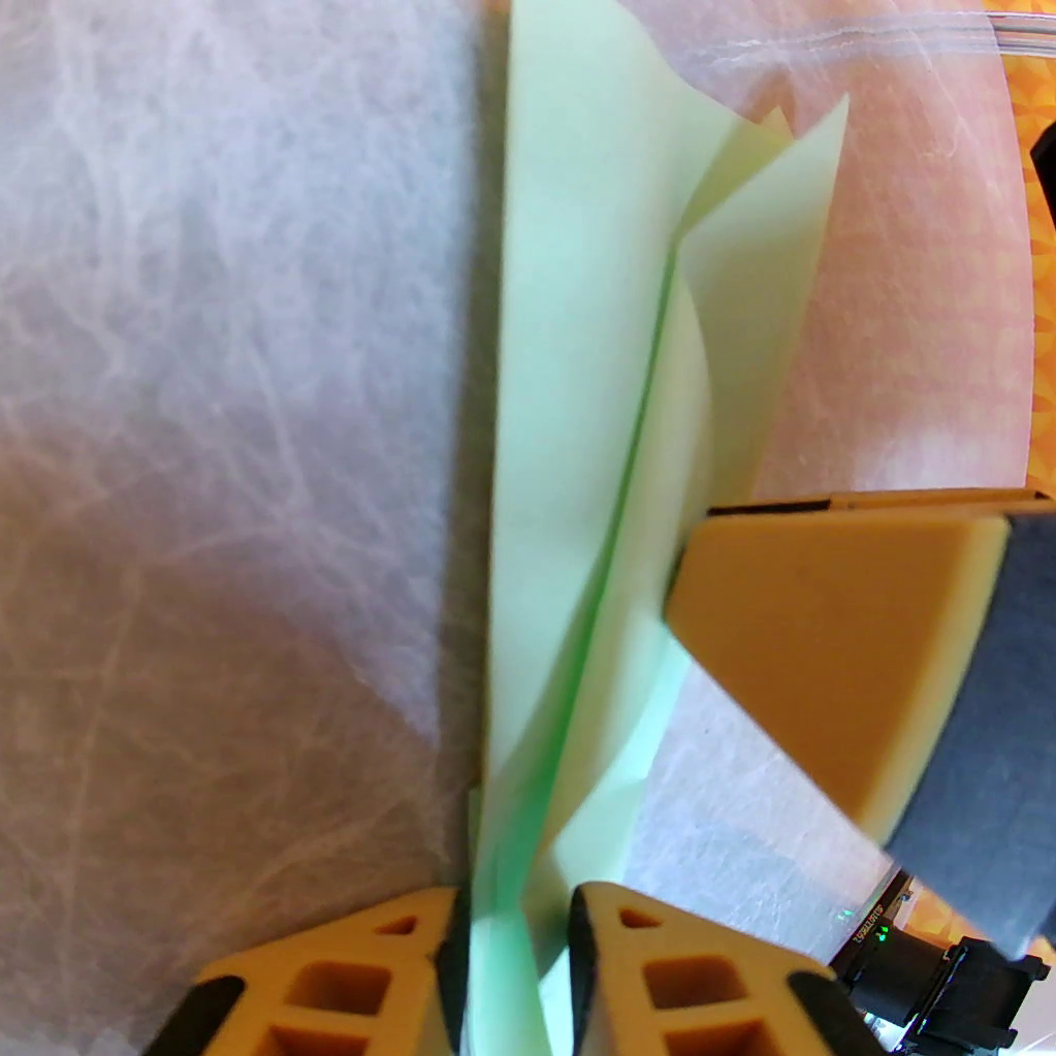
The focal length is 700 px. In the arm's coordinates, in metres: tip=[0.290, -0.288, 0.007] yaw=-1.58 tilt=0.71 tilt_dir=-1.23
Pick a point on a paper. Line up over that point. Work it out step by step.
Paper: pixel (572, 362)
Spot straight below the gripper: (455, 872)
Offset right in the image ≈ 0.012 m
Offset up in the image ≈ 0.069 m
Image right, in the arm's axes = (cos(yaw), sin(yaw)) = (cos(-1.58), sin(-1.58)) = (-0.009, -1.000)
Image up, in the arm's axes = (-sin(yaw), cos(yaw)) = (1.000, -0.009)
Move = offset right · image right + offset up · image up = 0.012 · (-0.009, -1.000) + 0.069 · (1.000, -0.009) = (0.069, -0.013) m
New position = tip + move = (0.290, -0.288) + (0.069, -0.013) = (0.359, -0.301) m
Length of the move = √(0.069² + (-0.013)²) = 0.070 m
Lined up to begin with (within 0.02 m)? 0.070 ≥ 0.02, so no
